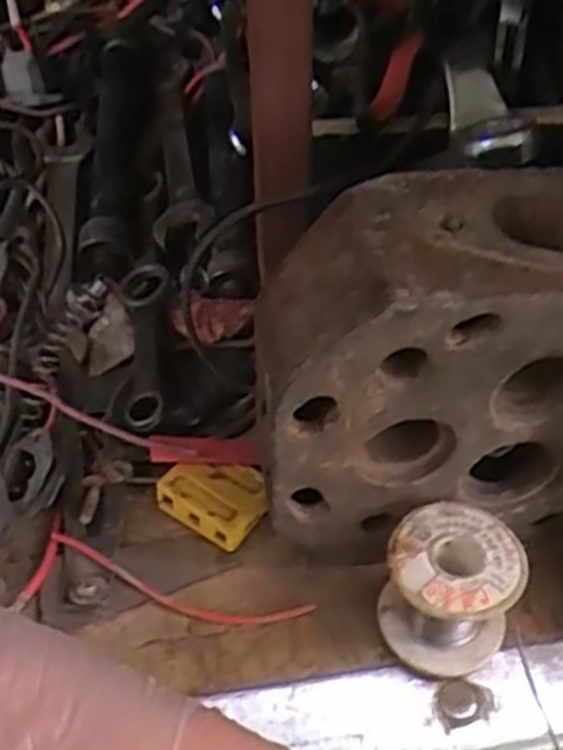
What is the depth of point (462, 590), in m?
0.335
